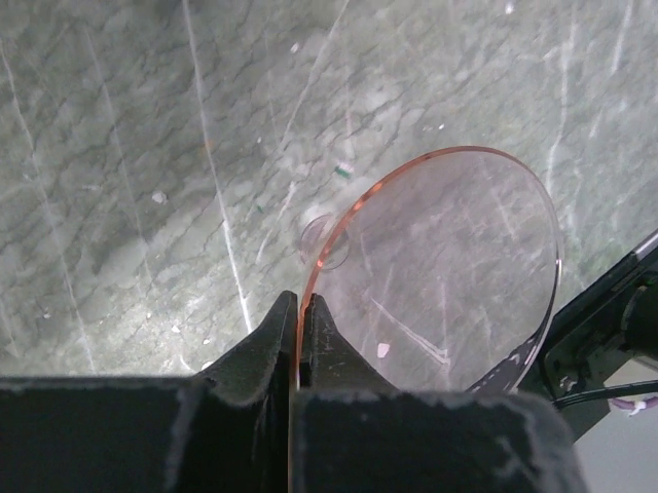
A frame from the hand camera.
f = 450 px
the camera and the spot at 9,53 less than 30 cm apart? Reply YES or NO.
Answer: YES.
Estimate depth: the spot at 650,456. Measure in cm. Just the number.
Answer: 43
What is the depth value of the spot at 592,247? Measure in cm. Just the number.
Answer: 33
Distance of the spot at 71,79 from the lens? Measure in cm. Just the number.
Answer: 19
